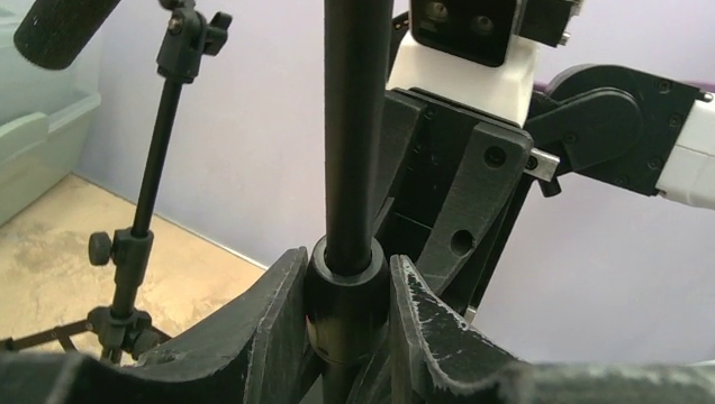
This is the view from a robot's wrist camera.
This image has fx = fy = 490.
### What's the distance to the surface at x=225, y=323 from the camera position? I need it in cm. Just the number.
9.0

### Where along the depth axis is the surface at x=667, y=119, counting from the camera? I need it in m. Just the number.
0.227

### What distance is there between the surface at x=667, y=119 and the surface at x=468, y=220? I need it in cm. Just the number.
13.0

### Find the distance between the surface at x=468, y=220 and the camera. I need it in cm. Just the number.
17.4

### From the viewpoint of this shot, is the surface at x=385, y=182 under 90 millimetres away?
no

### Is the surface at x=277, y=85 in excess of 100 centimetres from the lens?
no

